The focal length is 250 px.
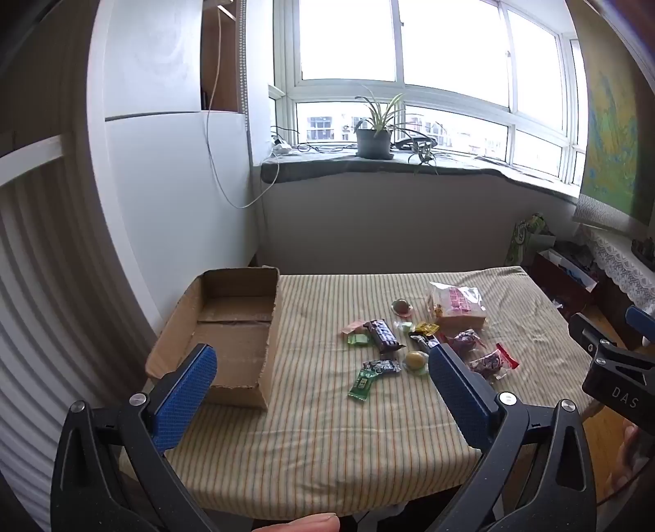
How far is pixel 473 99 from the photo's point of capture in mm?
1162

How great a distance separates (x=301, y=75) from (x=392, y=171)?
3.314 feet

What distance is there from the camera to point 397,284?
1.659 feet

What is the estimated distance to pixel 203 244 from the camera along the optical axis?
1.787ft

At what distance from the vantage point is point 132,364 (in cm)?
40.3

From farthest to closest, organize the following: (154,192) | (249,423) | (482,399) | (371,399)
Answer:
(154,192), (371,399), (249,423), (482,399)

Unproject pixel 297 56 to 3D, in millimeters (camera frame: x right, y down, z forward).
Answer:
(-155, -1307, 1103)

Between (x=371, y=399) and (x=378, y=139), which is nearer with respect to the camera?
(x=371, y=399)

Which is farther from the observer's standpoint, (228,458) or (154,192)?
(154,192)

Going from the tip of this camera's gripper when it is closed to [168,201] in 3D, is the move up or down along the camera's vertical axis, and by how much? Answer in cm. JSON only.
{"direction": "up", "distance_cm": 16.8}

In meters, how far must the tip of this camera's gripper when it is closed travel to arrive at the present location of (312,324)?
0.29

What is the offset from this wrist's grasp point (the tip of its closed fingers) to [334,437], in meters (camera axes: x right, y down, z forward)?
(0.013, 0.157, 0.118)

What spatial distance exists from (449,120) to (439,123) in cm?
8.2

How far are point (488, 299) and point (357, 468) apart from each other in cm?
41.6

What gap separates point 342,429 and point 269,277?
0.971 ft

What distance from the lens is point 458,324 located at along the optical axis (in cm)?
38.0

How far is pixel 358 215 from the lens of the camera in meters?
0.88

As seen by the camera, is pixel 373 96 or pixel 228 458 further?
pixel 373 96

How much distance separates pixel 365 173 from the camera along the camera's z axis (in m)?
0.81

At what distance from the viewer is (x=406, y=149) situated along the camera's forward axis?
1.20m

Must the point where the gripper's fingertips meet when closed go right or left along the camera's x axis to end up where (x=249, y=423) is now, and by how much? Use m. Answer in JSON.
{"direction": "left", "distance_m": 0.091}

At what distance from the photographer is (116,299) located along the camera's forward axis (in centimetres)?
31.6

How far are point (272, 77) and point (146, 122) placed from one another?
4.043 feet

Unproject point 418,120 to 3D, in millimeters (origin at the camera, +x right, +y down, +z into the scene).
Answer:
(610, -973, 1312)

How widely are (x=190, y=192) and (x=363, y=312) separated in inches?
17.03

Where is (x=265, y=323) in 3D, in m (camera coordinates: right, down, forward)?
(-0.099, 0.086, 0.415)

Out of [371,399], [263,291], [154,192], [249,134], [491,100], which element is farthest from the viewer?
[491,100]
